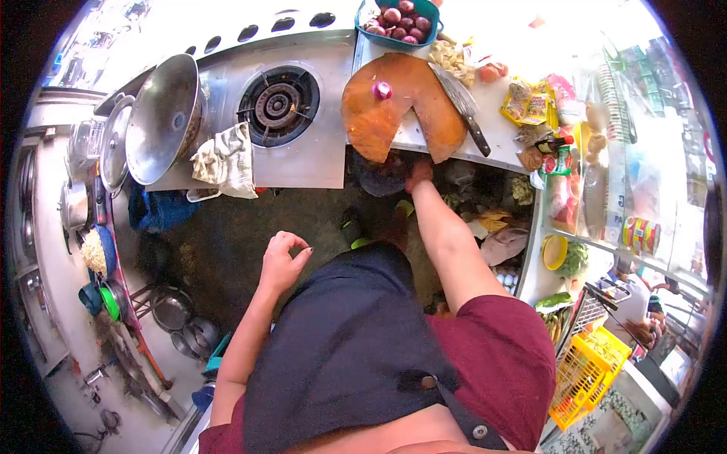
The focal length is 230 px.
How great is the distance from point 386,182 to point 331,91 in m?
0.662

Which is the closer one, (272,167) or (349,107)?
(349,107)

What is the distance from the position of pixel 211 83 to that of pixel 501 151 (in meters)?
0.954

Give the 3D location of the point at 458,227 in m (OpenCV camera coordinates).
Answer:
(0.192, -0.013, 0.471)

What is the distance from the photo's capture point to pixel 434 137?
538mm

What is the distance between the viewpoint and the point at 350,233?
1.372 meters

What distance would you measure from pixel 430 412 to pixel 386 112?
589 millimetres

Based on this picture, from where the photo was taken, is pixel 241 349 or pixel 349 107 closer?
pixel 241 349

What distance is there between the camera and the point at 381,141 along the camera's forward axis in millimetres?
545

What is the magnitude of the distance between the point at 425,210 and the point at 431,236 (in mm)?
75

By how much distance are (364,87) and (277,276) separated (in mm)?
490

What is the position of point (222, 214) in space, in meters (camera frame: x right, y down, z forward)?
(-1.011, -0.131, 1.390)

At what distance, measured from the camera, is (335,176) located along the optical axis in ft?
1.970

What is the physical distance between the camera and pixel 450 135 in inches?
21.14

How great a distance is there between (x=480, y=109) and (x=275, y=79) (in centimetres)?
59.9

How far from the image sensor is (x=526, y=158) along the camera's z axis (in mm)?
531

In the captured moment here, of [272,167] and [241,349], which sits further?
[272,167]

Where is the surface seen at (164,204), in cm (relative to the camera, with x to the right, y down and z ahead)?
(-156.1, -22.0, 126.2)

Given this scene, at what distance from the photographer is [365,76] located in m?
0.498

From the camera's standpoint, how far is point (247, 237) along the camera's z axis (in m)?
1.410

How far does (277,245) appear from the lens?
0.476 m
